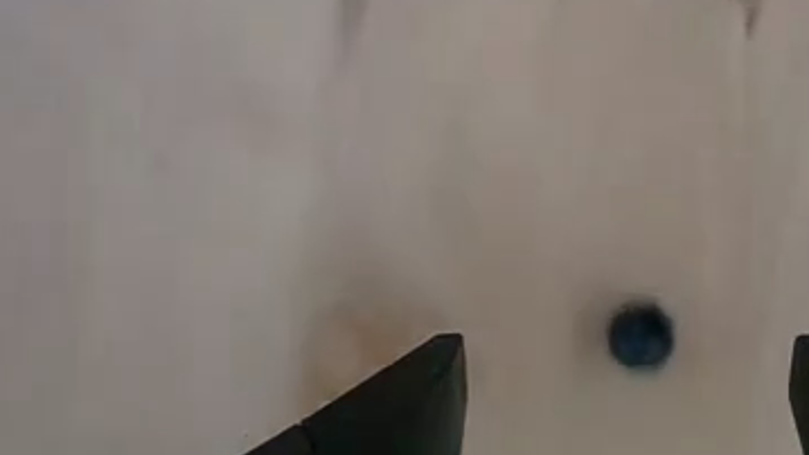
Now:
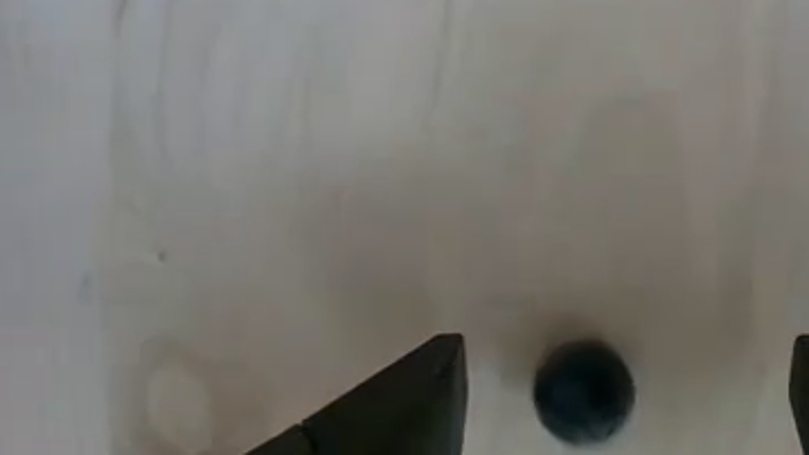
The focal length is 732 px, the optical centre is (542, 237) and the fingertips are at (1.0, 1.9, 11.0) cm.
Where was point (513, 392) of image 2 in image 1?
[588, 331]
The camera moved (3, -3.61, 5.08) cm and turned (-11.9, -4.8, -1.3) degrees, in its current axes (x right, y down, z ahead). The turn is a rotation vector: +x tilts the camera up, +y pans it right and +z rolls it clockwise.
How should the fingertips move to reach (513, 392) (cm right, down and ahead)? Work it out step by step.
Match in image 1: (588, 331)
Lens distortion: small
Without the rotation = (588, 331) rotated by (11.9, 4.8, 1.3) degrees = (649, 180)
Shift in y = 180 - 392 = -212 px
Pixels from centre = 180 - 237 = -57 px
Depth = (focal length * move down - pixels from centre * move ahead) / shift = (732 * (-3.61) - (-57) * 5.08) / (-212) = (-2642.52 - (-289.56)) / (-212) = -2352.96 / (-212) = 11.1 cm
Right of the camera = (x - centre x) * depth / focal length = (513 - 542) * 11.1 / 732 = -0.4 cm
Down from the camera = (y - centre y) * depth / focal length = (392 - 237) * 11.1 / 732 = 2.4 cm
From the fingertips = (right, down, depth) - fingertips = (-0.4, 2.4, 11.1) - (1.0, 1.9, 11.0) = (-1.4, 0.5, 0.1) cm
Between the fingers? yes
